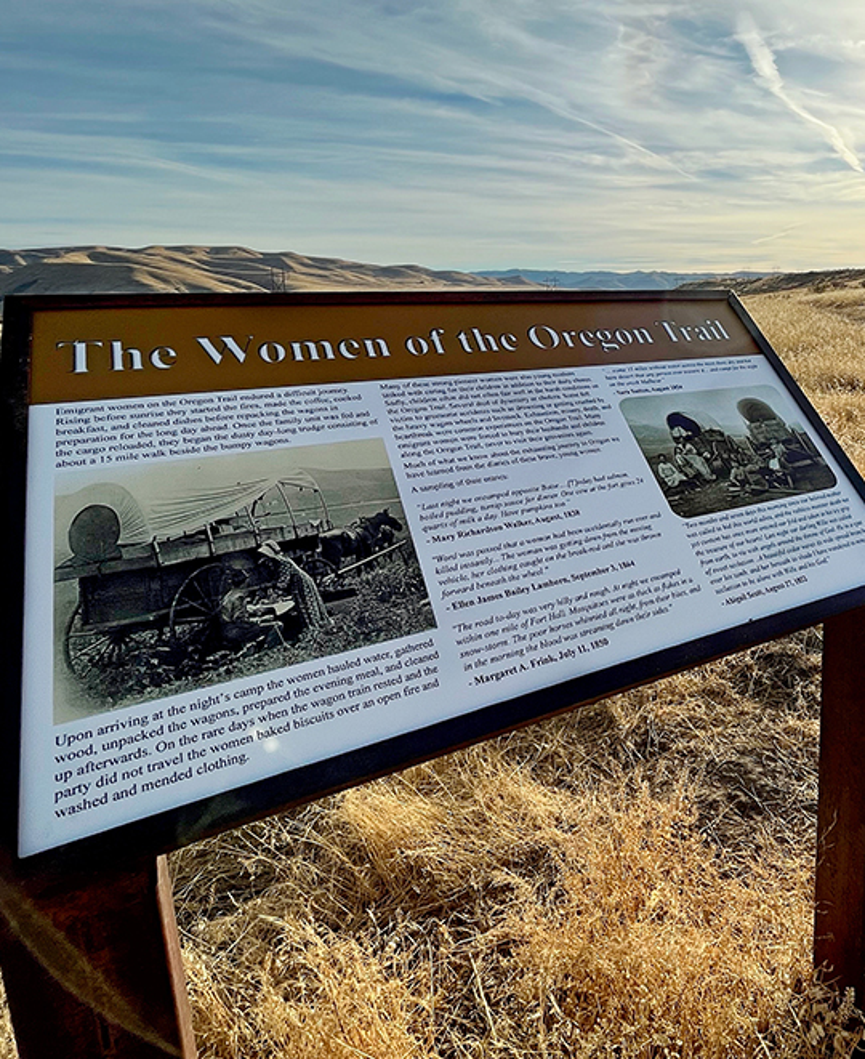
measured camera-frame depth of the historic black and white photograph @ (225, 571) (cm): 94.2
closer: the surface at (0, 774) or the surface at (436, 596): surface at (0, 774)
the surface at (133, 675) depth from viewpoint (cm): 86.8
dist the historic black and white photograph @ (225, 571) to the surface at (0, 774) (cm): 25.2
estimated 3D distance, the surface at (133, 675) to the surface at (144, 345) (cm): 35.6
